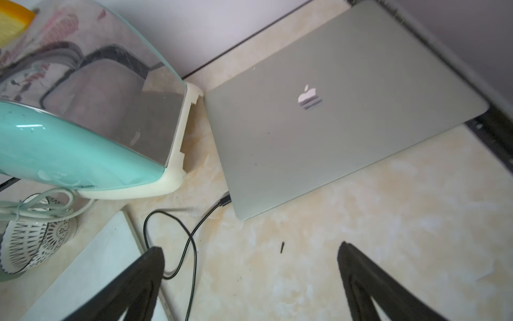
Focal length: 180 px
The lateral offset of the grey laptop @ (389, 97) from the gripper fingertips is 180 mm right.
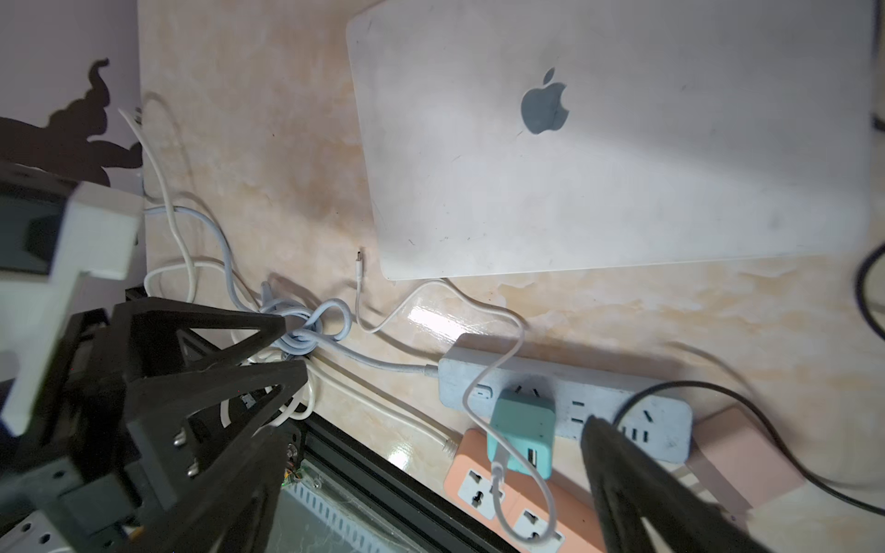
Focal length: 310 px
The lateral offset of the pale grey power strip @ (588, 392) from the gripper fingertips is 108 mm right.
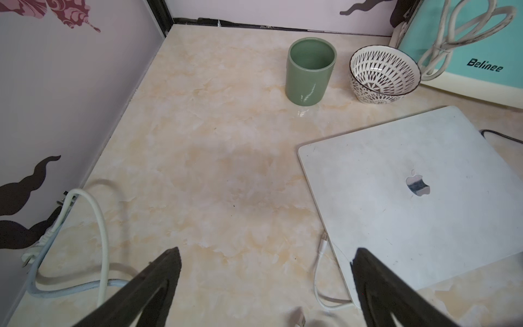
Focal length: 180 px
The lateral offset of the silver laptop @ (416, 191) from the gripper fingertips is 223 mm right.
